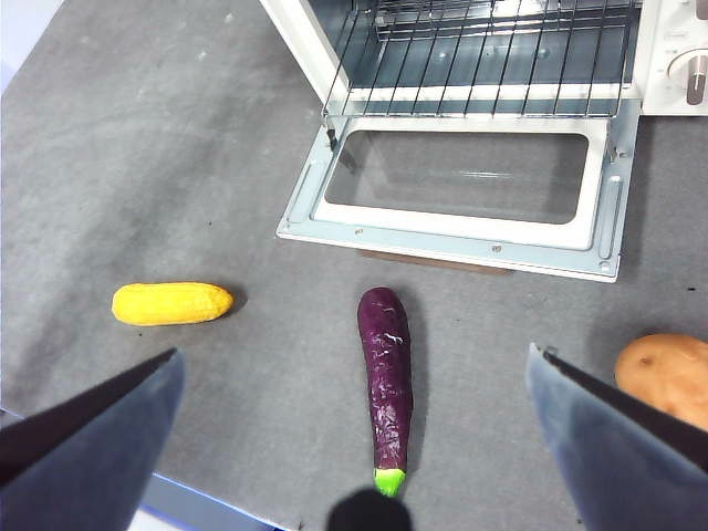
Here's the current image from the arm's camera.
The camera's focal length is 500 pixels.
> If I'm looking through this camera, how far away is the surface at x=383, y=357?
The z-distance from the camera to the surface at x=383, y=357 is 381 mm.
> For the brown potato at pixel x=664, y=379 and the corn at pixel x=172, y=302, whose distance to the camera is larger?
Seen from the camera, of the brown potato at pixel x=664, y=379 and the corn at pixel x=172, y=302 the further one is the corn.
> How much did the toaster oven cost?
I can't tell the oven's price from this photo.
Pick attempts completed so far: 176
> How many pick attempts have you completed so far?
176 pick attempts
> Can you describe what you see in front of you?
A white toaster oven with its door open and a wire rack inside sits at the top of a grey surface. In front of it are a yellow corn cob, a purple eggplant with a green tip, and a brownish potato-like object at the right. My two gripper fingers show at the lower left and right.
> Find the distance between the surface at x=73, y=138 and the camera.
The distance from the camera to the surface at x=73, y=138 is 719 mm.
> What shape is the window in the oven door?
Roughly rectangular, with rounded corners
